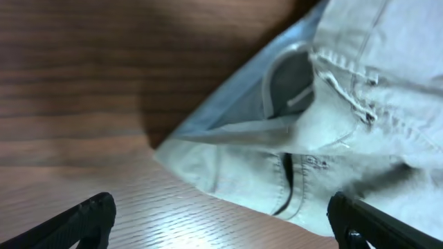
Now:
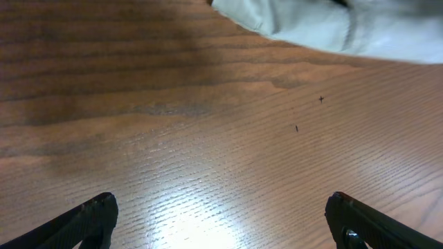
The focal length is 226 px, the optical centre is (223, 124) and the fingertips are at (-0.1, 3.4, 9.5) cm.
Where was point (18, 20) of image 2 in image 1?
[77, 46]
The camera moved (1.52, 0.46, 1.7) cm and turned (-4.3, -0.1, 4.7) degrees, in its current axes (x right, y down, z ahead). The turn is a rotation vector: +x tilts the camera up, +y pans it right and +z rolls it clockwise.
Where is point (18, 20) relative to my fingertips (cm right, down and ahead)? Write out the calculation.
Match in image 1: (77, 46)
Lens distortion: small
With the camera's turn undone = (77, 46) rotated by (4.3, 0.1, -4.7) degrees = (67, 39)
Disparity in x = 67 - 18 = 49 px
Pixels from centre = 67 - 223 = -156 px
Depth = (focal length * move right - pixels from centre * move ahead) / disparity = (226 * 1.52 - (-156) * 1.7) / 49 = (343.52 - (-265.2)) / 49 = 608.72 / 49 = 12.4 cm
Right of the camera: about -11.4 cm
Down from the camera: about -5.8 cm
Offset = (right, down, depth) - fingertips = (-11.4, -5.8, 12.4) - (-0.1, 3.4, 9.5) = (-11.3, -9.2, 2.9) cm
Between the fingers? no
